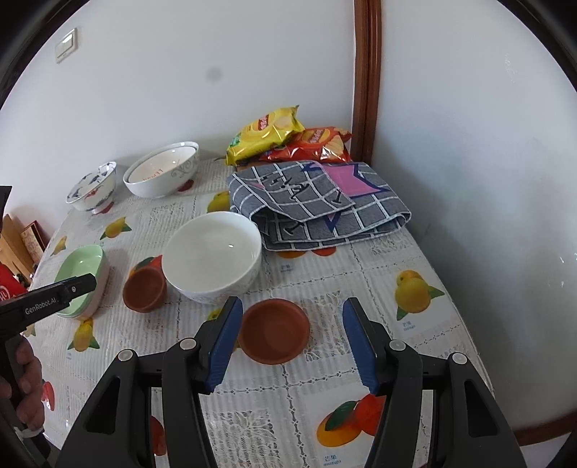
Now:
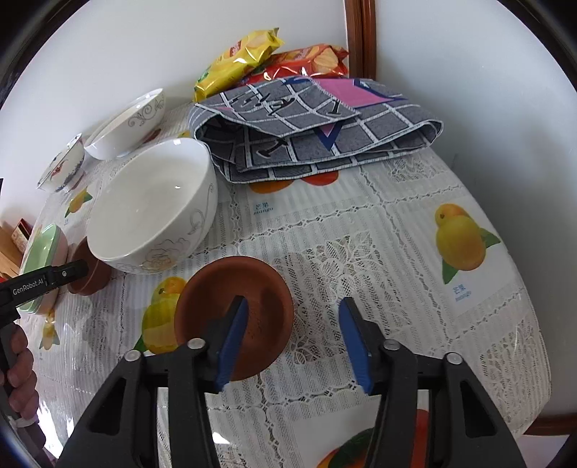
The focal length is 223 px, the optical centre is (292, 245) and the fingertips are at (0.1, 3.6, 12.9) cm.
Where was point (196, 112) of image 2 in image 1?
[233, 182]
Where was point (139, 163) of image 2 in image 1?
[200, 223]
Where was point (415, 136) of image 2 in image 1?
[390, 223]
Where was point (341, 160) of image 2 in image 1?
[339, 239]
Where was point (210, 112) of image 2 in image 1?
[248, 191]
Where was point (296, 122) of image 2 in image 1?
[311, 208]
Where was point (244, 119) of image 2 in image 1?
[275, 201]
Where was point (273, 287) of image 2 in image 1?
[298, 317]
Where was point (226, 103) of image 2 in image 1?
[258, 180]
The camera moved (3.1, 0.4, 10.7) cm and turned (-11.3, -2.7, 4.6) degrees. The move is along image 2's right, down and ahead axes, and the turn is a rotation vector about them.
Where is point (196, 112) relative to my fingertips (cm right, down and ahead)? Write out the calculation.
Match in image 1: (233, 182)
Lens distortion: too large to triangulate
Estimated depth ≈ 18.5 cm
Right of the camera ≈ -10.0 cm
Down from the camera ≈ -13.9 cm
From the fingertips = (right, down, depth) − fingertips = (-10.0, -13.9, 18.5) − (0.1, 3.6, 12.9) = (-10.1, -17.5, 5.6) cm
Between the fingers? no
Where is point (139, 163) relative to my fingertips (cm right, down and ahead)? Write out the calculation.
Match in image 1: (200, 223)
Lens distortion: too large to triangulate
Estimated depth ≈ 16.4 cm
Right of the camera ≈ -14.5 cm
Down from the camera ≈ -7.8 cm
From the fingertips = (right, down, depth) − fingertips = (-14.5, -7.8, 16.4) − (0.1, 3.6, 12.9) = (-14.6, -11.4, 3.5) cm
Between the fingers? no
